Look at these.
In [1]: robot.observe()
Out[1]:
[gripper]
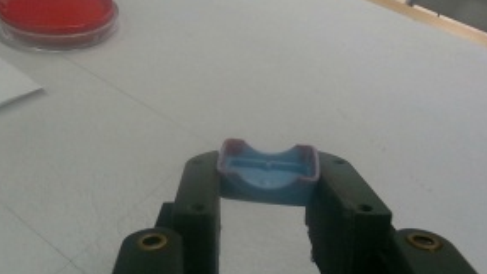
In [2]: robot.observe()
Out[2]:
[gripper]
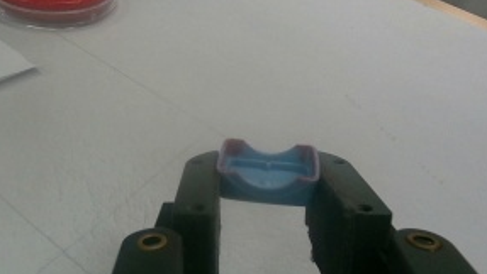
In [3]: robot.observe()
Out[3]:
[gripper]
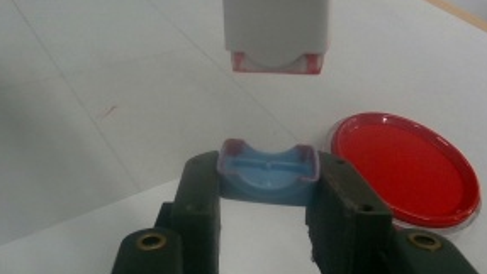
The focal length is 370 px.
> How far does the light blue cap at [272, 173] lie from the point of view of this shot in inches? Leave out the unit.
3.3
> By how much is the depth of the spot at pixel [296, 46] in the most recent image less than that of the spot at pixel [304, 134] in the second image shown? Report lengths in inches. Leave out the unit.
4.5
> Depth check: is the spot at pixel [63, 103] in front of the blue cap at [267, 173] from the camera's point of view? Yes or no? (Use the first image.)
No
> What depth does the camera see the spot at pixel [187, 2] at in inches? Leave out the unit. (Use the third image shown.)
12.0
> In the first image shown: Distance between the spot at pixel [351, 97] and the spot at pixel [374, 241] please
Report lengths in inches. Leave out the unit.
8.1
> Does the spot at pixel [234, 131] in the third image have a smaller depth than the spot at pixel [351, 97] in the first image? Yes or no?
Yes
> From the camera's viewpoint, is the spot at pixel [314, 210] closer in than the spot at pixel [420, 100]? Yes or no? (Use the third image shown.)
Yes
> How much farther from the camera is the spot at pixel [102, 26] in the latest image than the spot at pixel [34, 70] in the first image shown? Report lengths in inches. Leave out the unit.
1.3
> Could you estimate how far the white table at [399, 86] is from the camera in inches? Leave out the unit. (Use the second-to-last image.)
10.2
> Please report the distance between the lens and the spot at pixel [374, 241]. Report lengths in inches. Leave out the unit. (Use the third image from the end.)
2.7
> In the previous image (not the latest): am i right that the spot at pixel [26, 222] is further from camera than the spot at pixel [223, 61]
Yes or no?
No
